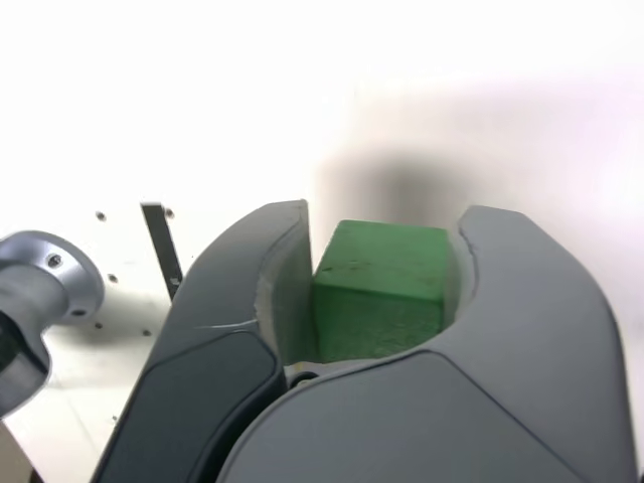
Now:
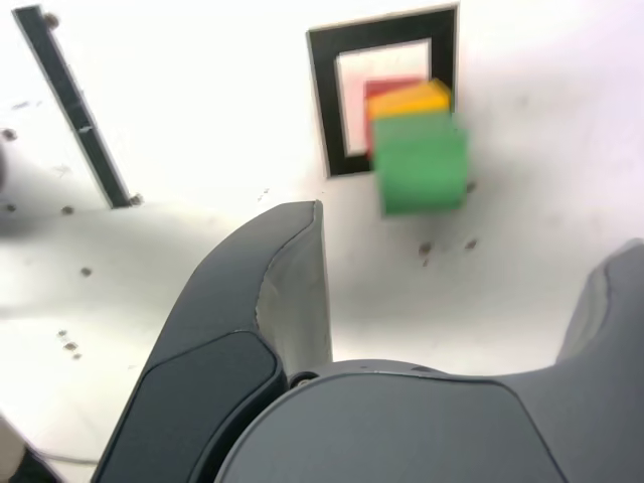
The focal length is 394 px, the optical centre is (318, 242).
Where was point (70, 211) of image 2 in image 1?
[148, 334]
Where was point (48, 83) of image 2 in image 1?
[154, 250]
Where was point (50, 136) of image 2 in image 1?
[145, 283]
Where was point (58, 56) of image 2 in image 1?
[166, 235]
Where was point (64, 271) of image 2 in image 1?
[130, 374]
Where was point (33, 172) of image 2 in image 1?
[124, 304]
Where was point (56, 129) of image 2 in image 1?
[152, 279]
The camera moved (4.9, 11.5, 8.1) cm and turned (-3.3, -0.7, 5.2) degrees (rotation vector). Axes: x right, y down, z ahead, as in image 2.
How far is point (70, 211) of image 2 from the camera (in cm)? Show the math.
Match in image 1: (148, 334)
Lens distortion: small
With the camera's turn undone = (148, 334) rotated by (3.3, 0.7, -5.2) degrees = (164, 324)
Parallax in y = 324 - 211 = 113 px
Pixels from centre = 324 - 242 = 82 px
Depth = (focal length × move down - pixels from centre × move ahead) / parallax = (394 × 11.5 - 82 × 8.1) / 113 = (4531 - 664.2) / 113 = 3866.8 / 113 = 34.2 cm
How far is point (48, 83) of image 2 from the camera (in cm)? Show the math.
Match in image 1: (154, 250)
Lens distortion: small
With the camera's turn undone = (154, 250) rotated by (3.3, 0.7, -5.2) degrees = (160, 242)
Parallax in y = 242 - 83 = 159 px
Pixels from centre = 242 - 242 = 0 px
Depth = (focal length × move down - pixels from centre × move ahead) / parallax = (394 × 11.5 - 0 × 8.1) / 159 = (4531 - 0) / 159 = 4531 / 159 = 28.5 cm
